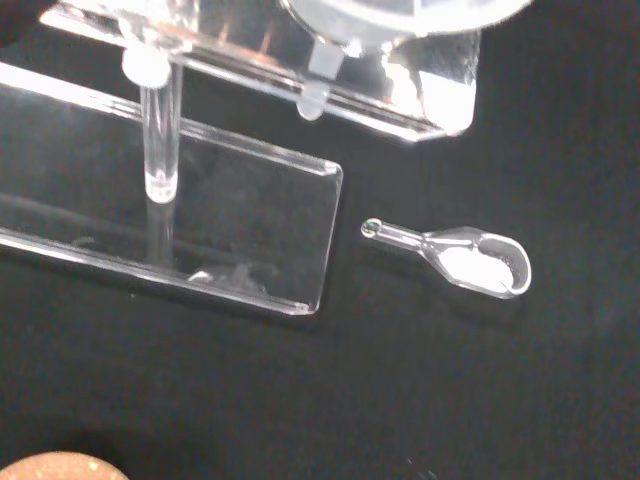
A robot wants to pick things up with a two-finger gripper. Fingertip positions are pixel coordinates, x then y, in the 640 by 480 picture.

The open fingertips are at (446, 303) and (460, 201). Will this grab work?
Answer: Yes

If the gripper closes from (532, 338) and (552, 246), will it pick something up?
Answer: No

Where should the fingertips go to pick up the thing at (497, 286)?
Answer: [[463, 291], [470, 221]]

